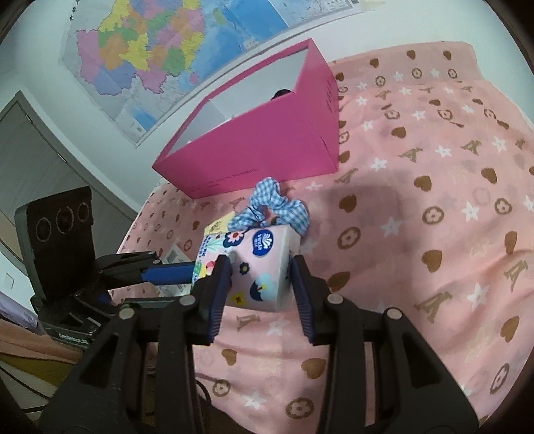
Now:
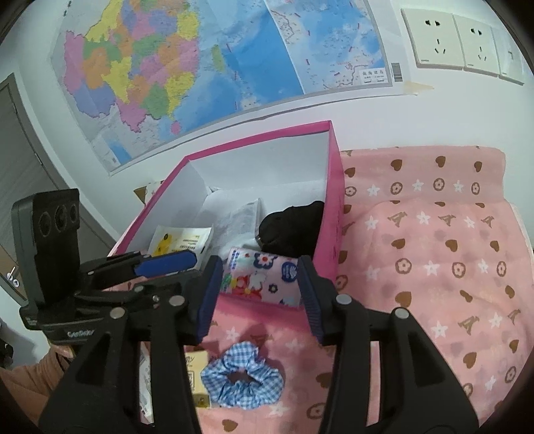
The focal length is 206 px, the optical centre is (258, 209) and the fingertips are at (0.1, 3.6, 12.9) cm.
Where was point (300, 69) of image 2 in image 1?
[281, 11]
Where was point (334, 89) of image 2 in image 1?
[310, 19]
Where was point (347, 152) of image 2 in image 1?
[333, 62]
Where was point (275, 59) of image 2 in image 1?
[261, 8]
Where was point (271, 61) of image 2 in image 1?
[259, 10]
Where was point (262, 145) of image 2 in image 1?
[264, 69]
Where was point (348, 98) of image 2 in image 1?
[321, 24]
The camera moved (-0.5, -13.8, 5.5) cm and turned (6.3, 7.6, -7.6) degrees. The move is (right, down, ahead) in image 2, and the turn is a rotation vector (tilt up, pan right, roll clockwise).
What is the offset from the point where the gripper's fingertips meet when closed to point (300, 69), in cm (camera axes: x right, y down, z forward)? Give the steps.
In image 1: (281, 11)
Lens distortion: too large to triangulate
Depth by eye ≈ 23.4 cm
Right of the camera ≈ 5.9 cm
Down from the camera ≈ -19.5 cm
From the fingertips = (right, down, depth) - fingertips = (5.9, -19.5, 23.4) - (0.1, 3.6, 12.9) = (5.8, -23.1, 10.5) cm
If I closed now, would that point be between the fingertips? no
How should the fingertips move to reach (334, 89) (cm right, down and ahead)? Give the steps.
In image 1: (310, 19)
Lens distortion: too large to triangulate
Depth by eye ≈ 24.0 cm
Right of the camera ≈ 10.7 cm
Down from the camera ≈ -16.9 cm
From the fingertips = (right, down, depth) - fingertips = (10.7, -16.9, 24.0) - (0.1, 3.6, 12.9) = (10.6, -20.5, 11.1) cm
If I closed now, would that point be between the fingertips? no
